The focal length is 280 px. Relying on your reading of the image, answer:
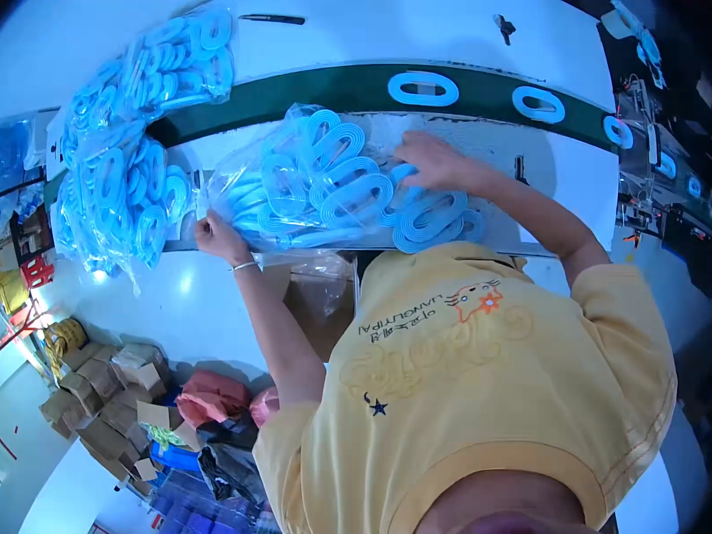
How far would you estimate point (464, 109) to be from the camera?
45.7 cm

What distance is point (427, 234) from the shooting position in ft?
1.416

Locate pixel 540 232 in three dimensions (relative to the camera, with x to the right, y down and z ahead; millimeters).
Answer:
(251, -50, 311)

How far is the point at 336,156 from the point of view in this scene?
0.405m

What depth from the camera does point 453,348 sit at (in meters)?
0.194

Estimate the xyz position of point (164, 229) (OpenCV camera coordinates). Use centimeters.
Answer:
(-39.7, -8.4, 47.1)

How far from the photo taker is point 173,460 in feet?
5.254

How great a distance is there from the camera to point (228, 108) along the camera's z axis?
0.431m

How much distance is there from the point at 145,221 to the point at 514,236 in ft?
2.273

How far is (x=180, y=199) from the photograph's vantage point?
455 millimetres

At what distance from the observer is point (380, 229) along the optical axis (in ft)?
1.442

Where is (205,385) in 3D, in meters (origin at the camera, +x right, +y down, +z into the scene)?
(-1.159, 0.912, 1.754)

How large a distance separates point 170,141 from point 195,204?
0.648 ft

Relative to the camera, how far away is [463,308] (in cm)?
20.8

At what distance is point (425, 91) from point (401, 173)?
0.162m
